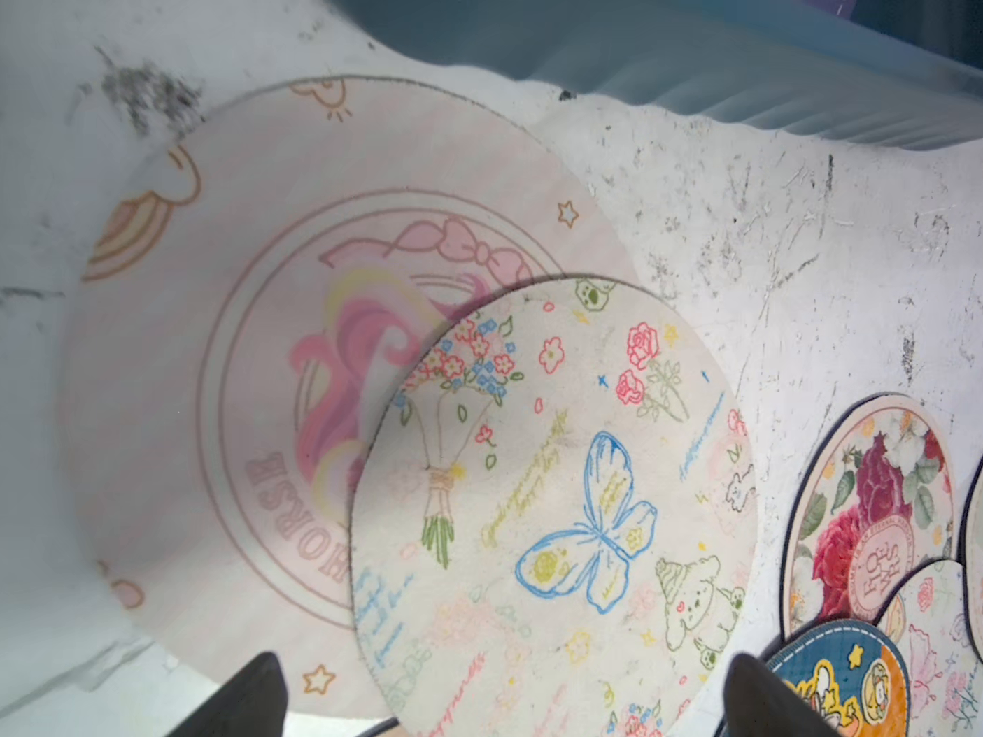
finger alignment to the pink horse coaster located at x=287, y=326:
6.2cm to the left, then 5.0cm up
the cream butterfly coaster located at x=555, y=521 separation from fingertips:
7.8cm
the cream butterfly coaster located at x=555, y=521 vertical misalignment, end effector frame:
2.2cm down
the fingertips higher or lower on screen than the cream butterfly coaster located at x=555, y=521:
lower
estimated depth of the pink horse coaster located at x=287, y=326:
12.8cm
